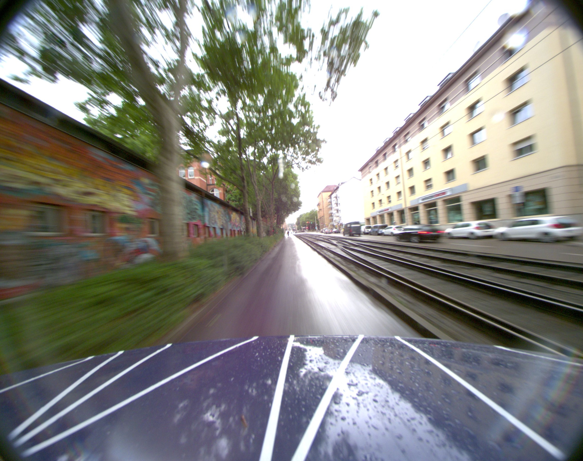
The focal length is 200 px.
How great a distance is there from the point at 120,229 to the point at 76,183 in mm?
2060

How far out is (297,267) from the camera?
9.26 m

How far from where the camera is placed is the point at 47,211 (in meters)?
5.83

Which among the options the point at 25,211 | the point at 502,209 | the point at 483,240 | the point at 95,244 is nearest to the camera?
the point at 25,211

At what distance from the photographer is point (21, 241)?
16.5 ft

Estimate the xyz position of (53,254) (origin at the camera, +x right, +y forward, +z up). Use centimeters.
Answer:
(-664, 569, -62)

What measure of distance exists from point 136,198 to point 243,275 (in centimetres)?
619

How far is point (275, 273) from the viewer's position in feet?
27.2

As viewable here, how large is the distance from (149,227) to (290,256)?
789cm

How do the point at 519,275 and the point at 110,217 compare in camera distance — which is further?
the point at 110,217

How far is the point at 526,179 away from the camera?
16425 mm

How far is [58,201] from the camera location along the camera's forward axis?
5.89 m

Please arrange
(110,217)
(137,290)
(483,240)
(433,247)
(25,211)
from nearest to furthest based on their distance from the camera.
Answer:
(137,290)
(25,211)
(110,217)
(433,247)
(483,240)

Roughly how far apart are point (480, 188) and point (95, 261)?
95.8 feet

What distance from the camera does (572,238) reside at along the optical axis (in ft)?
38.9

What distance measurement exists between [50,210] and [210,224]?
35.5 ft

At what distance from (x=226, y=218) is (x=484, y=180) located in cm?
2583

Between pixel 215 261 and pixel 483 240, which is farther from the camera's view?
pixel 483 240

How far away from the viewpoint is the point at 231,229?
74.0 ft

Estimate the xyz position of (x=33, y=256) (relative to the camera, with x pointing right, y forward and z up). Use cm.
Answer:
(-663, 523, -60)

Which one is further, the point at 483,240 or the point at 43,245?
the point at 483,240

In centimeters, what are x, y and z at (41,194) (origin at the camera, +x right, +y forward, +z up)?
(-675, 550, 103)

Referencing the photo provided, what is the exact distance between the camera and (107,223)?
7.46m
